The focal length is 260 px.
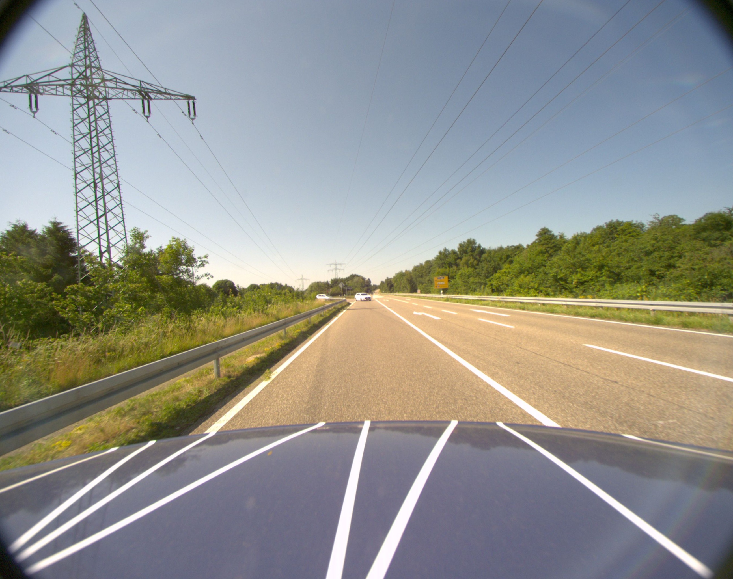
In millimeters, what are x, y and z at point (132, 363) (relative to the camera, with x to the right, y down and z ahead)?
(-6221, 1878, 6807)

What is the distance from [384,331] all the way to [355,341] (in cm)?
253

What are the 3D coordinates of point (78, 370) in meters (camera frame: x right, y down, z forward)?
(-6.19, 1.67, 5.51)

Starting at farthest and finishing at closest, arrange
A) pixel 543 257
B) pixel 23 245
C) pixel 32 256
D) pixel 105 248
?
pixel 543 257, pixel 23 245, pixel 32 256, pixel 105 248

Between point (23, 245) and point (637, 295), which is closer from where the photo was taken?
point (637, 295)

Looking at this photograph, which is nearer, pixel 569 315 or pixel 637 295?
pixel 569 315

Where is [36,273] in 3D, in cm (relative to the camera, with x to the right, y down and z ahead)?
(-3291, -186, 2553)

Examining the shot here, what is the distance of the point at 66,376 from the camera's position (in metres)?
5.26

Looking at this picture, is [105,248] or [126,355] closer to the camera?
[126,355]

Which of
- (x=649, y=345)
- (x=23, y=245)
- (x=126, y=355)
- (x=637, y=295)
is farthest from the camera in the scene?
(x=23, y=245)

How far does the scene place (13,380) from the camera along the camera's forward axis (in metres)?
5.14

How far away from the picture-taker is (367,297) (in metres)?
44.2

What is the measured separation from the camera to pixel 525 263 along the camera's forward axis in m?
38.2

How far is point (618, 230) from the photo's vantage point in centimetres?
6270

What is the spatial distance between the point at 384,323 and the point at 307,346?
6171 millimetres

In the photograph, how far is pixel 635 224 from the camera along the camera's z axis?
6152cm

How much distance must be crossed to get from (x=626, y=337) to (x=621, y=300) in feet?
24.5

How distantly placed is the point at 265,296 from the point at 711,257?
4922 cm

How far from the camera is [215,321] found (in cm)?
1231

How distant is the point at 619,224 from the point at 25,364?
94509mm

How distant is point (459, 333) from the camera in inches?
383

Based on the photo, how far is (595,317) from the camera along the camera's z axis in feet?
35.8

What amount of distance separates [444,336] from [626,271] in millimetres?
45289
